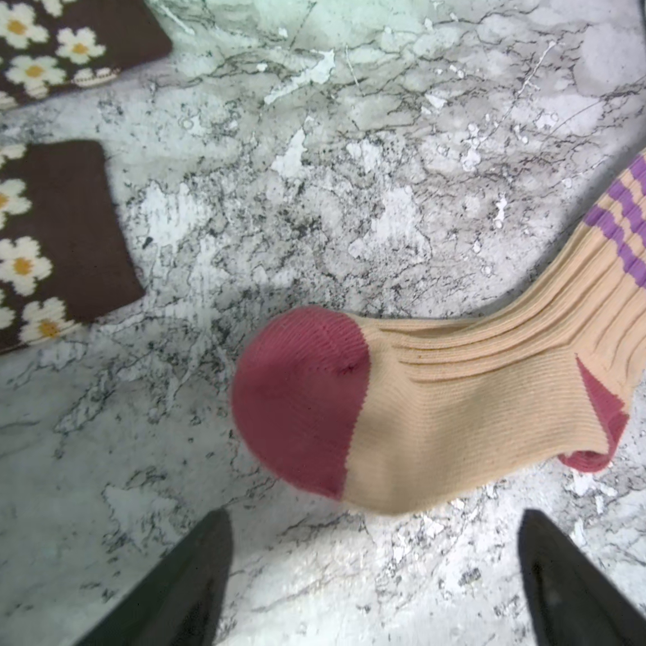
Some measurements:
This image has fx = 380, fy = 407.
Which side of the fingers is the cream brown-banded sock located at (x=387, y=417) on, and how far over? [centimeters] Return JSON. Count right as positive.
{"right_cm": 0.9}
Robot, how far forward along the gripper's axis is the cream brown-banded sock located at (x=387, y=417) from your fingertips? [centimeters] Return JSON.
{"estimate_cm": 6.8}
